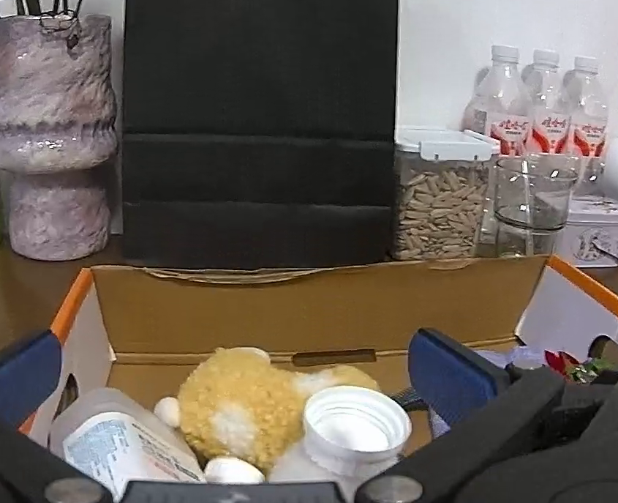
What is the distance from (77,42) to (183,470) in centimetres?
38.8

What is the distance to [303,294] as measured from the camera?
1.180 feet

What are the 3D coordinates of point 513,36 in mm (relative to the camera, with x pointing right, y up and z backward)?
(258, 252, -599)

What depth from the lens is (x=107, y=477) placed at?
0.17m

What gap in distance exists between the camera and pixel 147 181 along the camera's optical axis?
491 millimetres

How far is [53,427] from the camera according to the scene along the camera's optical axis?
210 mm

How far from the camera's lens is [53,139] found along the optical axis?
45.4 centimetres

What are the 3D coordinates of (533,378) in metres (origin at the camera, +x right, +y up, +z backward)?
(0.043, -0.025, -0.096)

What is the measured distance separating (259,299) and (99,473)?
0.19 metres

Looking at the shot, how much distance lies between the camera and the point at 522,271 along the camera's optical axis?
38.7 cm

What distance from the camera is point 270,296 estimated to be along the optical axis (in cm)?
35.6

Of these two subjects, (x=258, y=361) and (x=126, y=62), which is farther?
(x=126, y=62)

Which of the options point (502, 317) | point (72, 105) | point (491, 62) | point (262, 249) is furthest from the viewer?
point (491, 62)

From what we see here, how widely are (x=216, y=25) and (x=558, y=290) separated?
1.185ft

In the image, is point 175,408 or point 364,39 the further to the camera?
point 364,39

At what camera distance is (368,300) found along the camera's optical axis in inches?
14.56

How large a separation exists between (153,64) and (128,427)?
35.9cm

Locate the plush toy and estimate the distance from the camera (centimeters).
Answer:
(248,404), 24.0 centimeters
